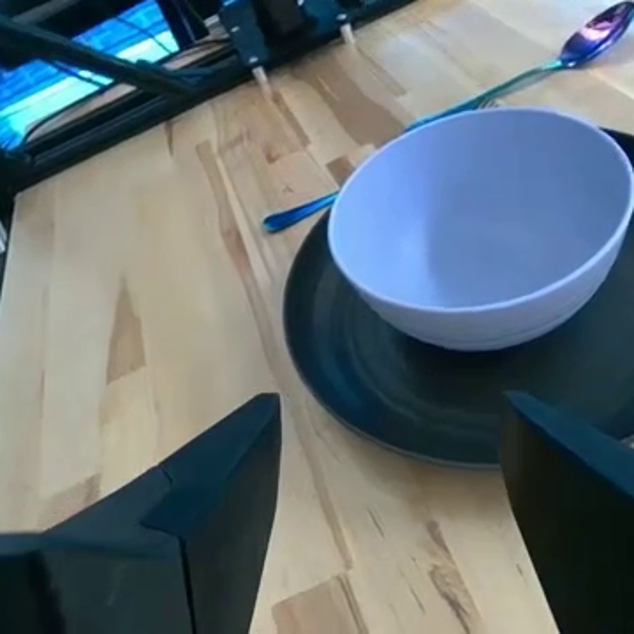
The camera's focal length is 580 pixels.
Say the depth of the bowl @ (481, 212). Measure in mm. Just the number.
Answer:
357
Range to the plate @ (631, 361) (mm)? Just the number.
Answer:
293
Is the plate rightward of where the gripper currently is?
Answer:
yes
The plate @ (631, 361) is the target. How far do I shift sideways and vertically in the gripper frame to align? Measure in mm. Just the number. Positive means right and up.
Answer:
(137, -67)
